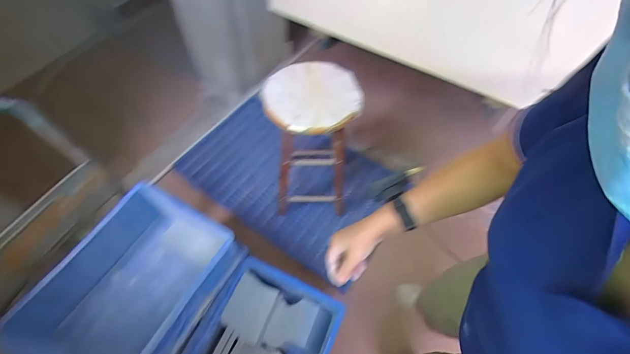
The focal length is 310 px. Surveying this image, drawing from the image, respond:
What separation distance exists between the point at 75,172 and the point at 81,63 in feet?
2.405

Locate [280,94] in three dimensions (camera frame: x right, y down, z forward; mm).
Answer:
(-103, -250, 942)

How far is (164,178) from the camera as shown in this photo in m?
1.549

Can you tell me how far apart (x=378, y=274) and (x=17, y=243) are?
108.7 centimetres

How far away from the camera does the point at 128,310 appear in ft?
3.103

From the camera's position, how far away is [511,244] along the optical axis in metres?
0.273

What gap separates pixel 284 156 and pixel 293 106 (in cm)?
53.7

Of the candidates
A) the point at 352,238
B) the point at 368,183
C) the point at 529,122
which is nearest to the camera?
the point at 529,122

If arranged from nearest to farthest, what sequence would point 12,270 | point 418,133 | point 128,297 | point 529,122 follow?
point 529,122
point 12,270
point 128,297
point 418,133

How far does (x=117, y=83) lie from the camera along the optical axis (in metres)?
1.422

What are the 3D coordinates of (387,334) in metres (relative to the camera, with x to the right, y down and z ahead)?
(0.274, 0.595, 1.176)

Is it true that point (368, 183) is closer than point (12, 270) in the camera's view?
No

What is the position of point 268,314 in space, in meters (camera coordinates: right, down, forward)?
(-0.141, 0.419, 0.949)

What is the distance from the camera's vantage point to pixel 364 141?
5.100ft

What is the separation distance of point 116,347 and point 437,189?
0.990 metres

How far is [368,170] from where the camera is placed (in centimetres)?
148.3

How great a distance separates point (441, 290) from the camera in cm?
69.1

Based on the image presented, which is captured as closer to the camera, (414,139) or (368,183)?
(368,183)

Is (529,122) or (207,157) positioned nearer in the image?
(529,122)

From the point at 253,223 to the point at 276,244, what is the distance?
0.439ft

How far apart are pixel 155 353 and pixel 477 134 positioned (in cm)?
175.0

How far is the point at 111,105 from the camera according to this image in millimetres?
1517

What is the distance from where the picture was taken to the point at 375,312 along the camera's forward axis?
1.179 metres
